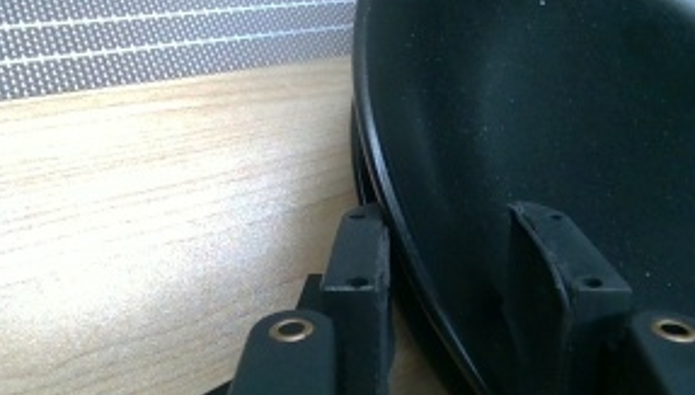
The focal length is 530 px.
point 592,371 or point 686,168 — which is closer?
point 592,371

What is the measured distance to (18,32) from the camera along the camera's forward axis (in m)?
0.160

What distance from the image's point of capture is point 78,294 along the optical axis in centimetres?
12.8

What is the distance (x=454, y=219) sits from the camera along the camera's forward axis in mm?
124

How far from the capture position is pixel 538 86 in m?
0.174

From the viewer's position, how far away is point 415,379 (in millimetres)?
138

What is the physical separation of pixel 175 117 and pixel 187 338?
2.56 inches

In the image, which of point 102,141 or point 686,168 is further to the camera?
point 686,168

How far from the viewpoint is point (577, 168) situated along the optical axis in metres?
0.166

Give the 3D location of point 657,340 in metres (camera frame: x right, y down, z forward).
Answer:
(0.040, 0.018, 0.063)

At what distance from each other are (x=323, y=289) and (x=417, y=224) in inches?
1.42

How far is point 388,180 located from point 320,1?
123 mm

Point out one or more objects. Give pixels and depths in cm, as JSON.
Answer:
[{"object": "top plate", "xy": [640, 107], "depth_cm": 18.4}]

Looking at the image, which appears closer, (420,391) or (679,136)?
(420,391)

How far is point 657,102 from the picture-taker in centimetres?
18.6

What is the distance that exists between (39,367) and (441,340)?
88 mm

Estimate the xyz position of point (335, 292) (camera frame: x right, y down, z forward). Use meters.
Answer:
(-0.002, 0.014, 0.075)

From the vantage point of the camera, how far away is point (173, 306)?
0.132m
